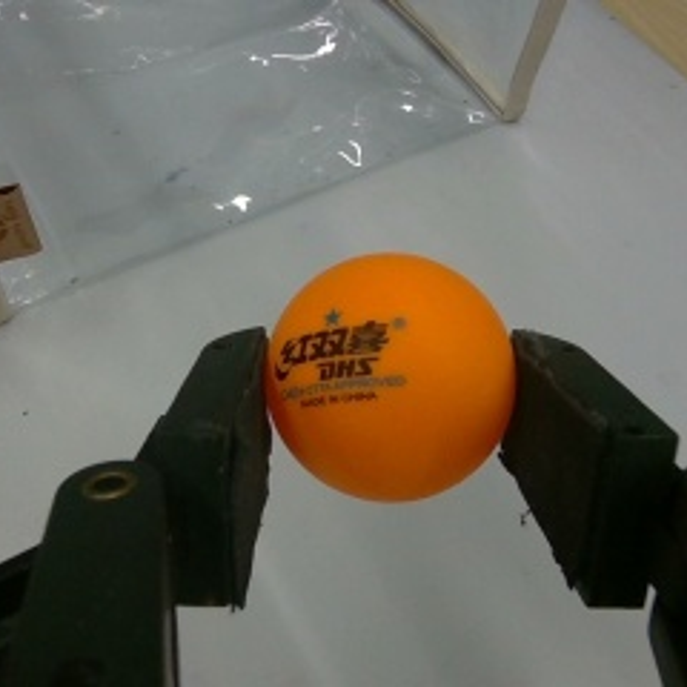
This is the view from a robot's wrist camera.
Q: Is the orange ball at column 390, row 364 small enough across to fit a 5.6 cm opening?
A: yes
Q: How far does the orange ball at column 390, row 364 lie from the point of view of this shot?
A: 6.9 cm
